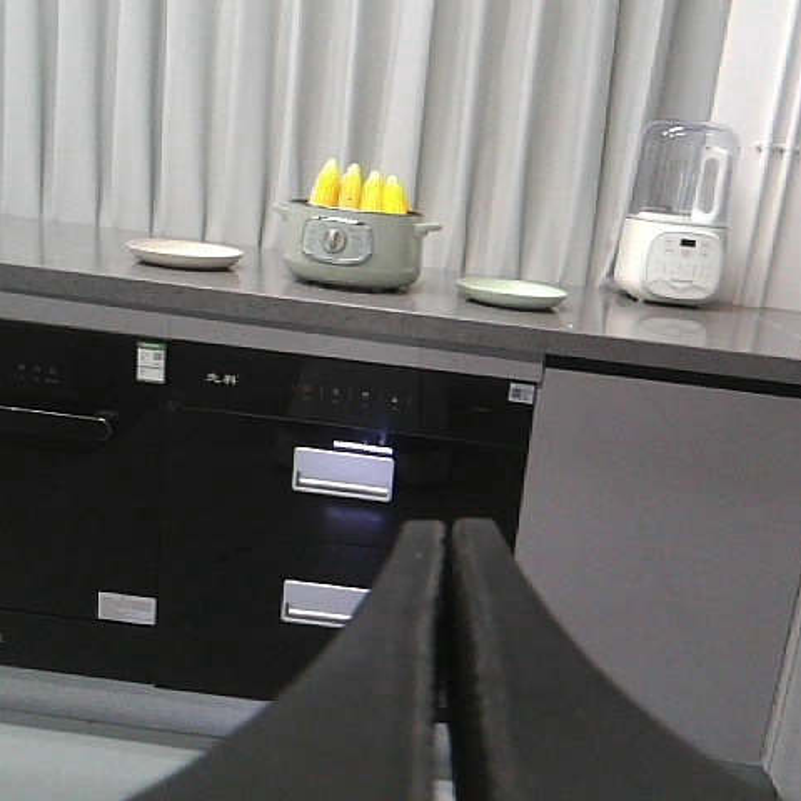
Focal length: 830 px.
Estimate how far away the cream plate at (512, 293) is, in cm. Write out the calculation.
Real size ≈ 18.2 cm
Endpoints: (462, 290), (565, 297)
Apparent size = √((565 - 462)² + (297 - 290)²) = 103 px
Depth = focal length · real size / apparent size = 830 · 18.2 / 103 = 146.7 cm
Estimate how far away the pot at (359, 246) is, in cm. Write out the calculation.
Real size ≈ 22.8 cm
Endpoints: (285, 238), (419, 254)
Apparent size = √((419 - 285)² + (254 - 238)²) = 135 px
Depth = focal length · real size / apparent size = 830 · 22.8 / 135 = 140.2 cm
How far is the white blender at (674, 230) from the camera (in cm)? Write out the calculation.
Real size ≈ 35.5 cm
Endpoints: (661, 300), (697, 122)
Apparent size = √((697 - 661)² + (300 - 122)²) = 182 px
Depth = focal length · real size / apparent size = 830 · 35.5 / 182 = 161.9 cm
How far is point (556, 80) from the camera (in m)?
1.81
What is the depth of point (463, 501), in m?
1.37
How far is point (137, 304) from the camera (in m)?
1.29
